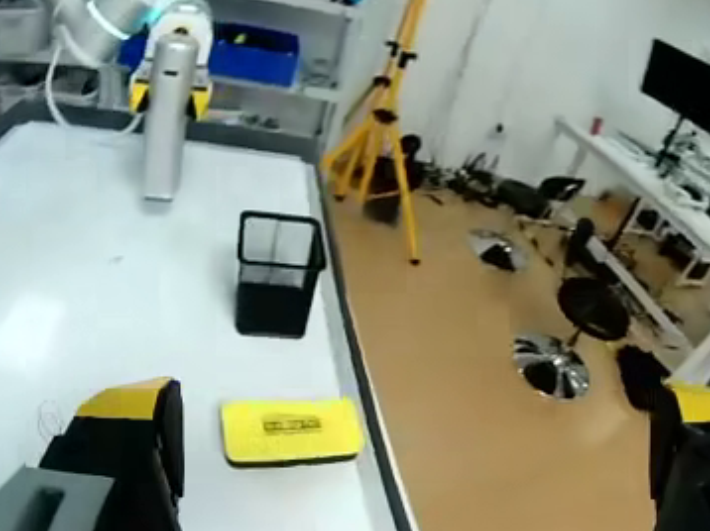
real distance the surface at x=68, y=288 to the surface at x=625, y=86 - 3.64 metres
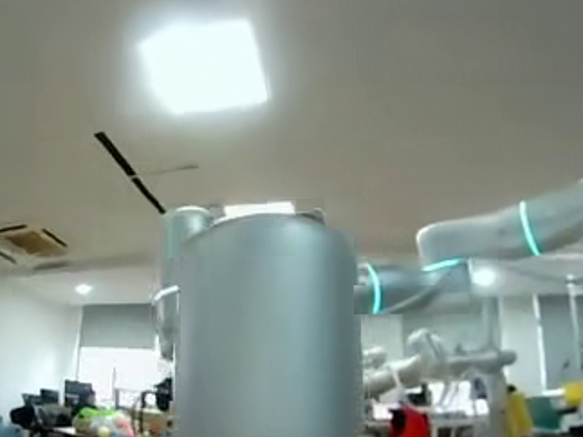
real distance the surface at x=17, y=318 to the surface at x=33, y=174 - 2.95 metres
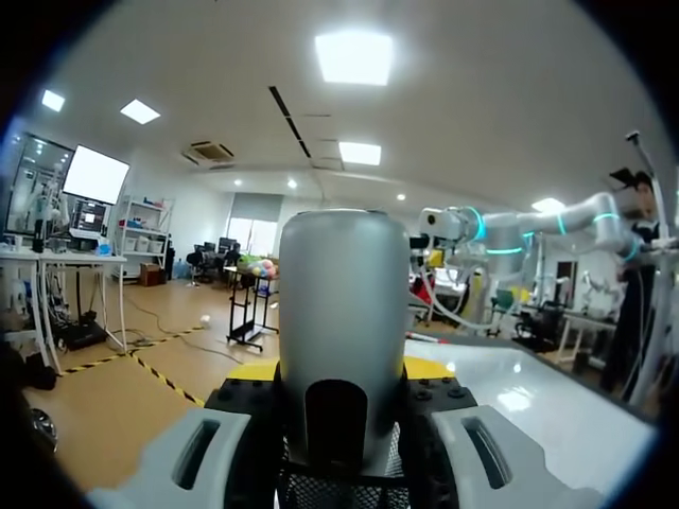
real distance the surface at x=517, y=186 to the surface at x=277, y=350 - 4.21 metres
